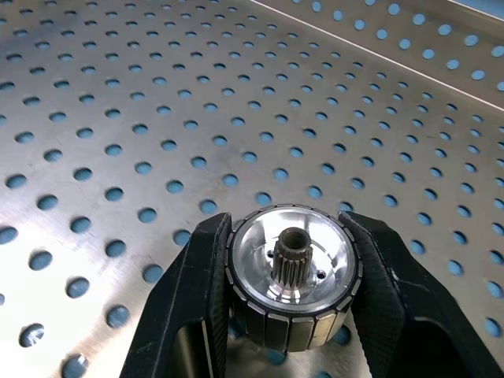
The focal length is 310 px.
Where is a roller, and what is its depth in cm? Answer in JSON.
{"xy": [291, 272], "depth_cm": 7.8}
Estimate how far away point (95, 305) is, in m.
0.10
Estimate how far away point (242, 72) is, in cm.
18.3
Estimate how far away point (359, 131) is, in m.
0.17
